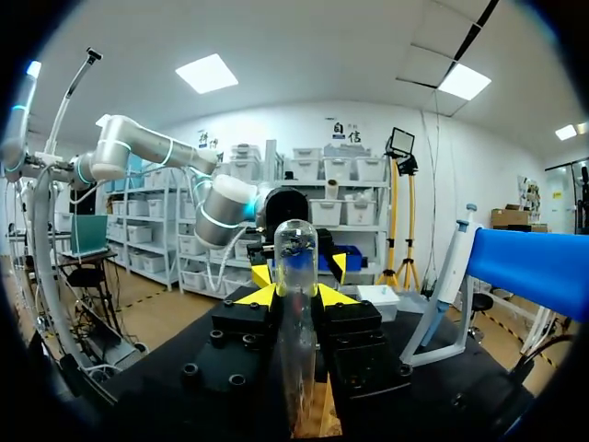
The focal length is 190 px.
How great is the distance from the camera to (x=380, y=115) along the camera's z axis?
2210 mm

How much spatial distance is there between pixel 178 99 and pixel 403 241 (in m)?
3.608

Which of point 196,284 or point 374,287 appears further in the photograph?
point 196,284

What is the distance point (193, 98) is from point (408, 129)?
2995 mm

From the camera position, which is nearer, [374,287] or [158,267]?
[374,287]

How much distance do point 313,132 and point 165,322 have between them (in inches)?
107.89

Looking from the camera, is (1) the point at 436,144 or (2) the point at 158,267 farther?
(2) the point at 158,267

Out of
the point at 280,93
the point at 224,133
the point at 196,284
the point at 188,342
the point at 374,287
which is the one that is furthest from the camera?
the point at 224,133

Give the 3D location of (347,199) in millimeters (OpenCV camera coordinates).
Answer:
(450, -146, 1743)

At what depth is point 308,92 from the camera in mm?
2155

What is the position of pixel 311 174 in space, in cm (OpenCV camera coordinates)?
(13.2, -40.6, 190.9)

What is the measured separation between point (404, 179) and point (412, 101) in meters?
1.140

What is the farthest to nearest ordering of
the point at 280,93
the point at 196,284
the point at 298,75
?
the point at 280,93 > the point at 196,284 > the point at 298,75

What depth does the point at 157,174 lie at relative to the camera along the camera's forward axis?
2.097 meters

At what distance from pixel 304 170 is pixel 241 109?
156.4cm

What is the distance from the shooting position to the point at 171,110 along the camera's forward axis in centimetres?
226.7

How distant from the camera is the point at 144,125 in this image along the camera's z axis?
247.3cm

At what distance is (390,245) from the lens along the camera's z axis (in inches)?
61.92

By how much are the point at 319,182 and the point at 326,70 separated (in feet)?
4.242

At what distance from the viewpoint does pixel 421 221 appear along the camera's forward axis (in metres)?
2.108

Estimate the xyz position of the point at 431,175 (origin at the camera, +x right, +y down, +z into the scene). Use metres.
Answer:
(1.752, -0.524, 2.092)

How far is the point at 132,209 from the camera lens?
7.198 feet

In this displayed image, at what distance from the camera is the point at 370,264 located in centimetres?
184.2
